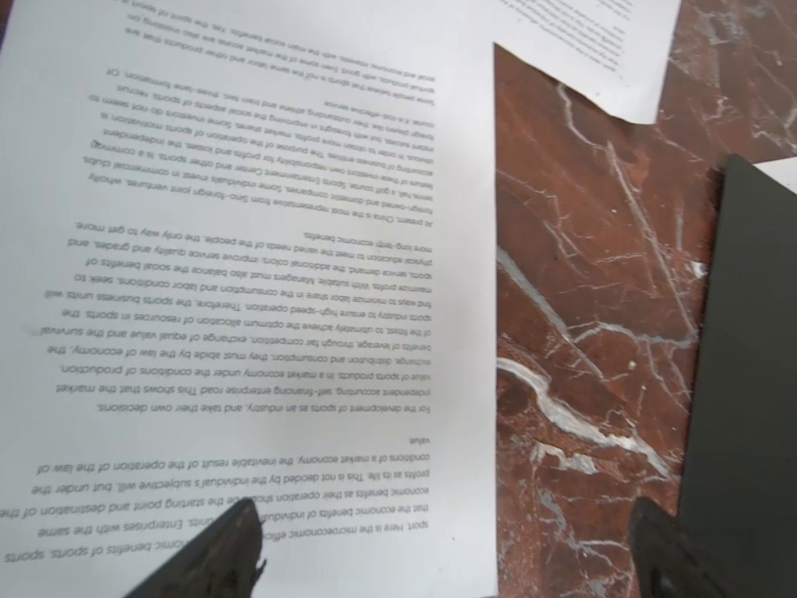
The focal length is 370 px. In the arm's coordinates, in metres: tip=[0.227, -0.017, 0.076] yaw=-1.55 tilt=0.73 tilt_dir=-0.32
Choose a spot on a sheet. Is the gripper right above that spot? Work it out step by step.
Sheet: pixel (210, 304)
Where the gripper would land: (393, 473)
Offset right in the image ≈ -0.076 m
Offset up in the image ≈ 0.064 m
Image right, in the arm's axes = (cos(yaw), sin(yaw)) = (cos(-1.55), sin(-1.55)) = (0.021, -1.000)
Image up, in the arm's axes = (-sin(yaw), cos(yaw)) = (1.000, 0.021)
Move = offset right × image right + offset up × image up = -0.076 × (0.021, -1.000) + 0.064 × (1.000, 0.021) = (0.062, 0.077) m
New position = tip + move = (0.227, -0.017) + (0.062, 0.077) = (0.289, 0.060) m
Distance to move = √(0.062² + 0.077²) = 0.099 m
Lined up (within 0.02 m)? 0.099 ≥ 0.02, so no
